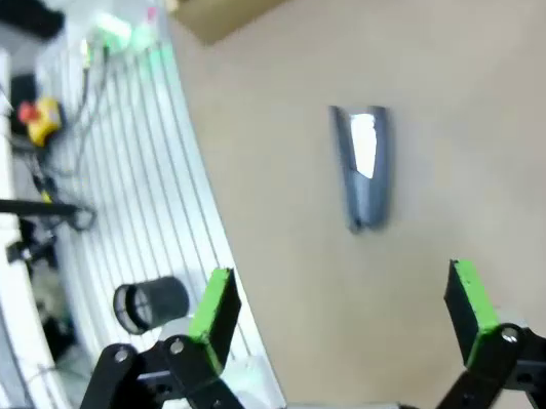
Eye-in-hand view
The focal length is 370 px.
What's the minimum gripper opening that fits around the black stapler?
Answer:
46 mm
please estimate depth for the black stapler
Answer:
341 mm
